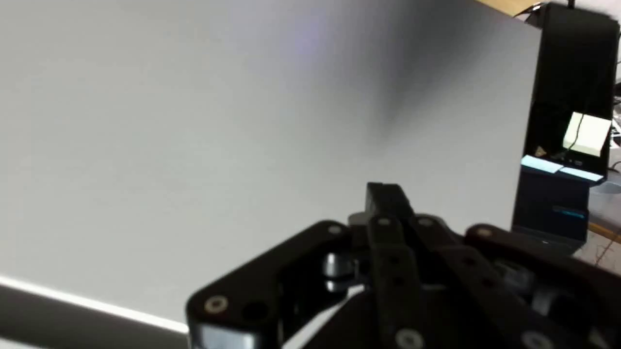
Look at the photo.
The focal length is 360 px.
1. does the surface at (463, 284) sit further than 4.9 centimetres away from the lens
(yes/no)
Yes.
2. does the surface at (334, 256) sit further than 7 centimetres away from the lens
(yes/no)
Yes.
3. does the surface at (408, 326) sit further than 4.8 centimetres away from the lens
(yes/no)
Yes.
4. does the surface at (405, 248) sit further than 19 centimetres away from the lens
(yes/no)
No.
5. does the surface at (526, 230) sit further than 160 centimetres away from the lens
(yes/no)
No.
